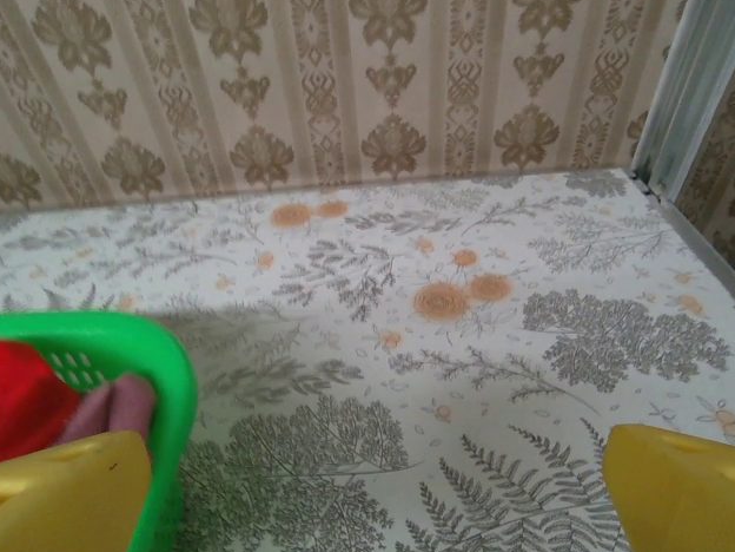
Query: What's the distance from my viewpoint to point column 217, row 90? In mm, please. A rough figure will do.
Result: 445
Query: Is point column 232, row 374 further back in the scene than point column 547, row 119?
Result: no
Query: Range to point column 279, row 256? In mm, please. A rough figure will do.
Result: 403
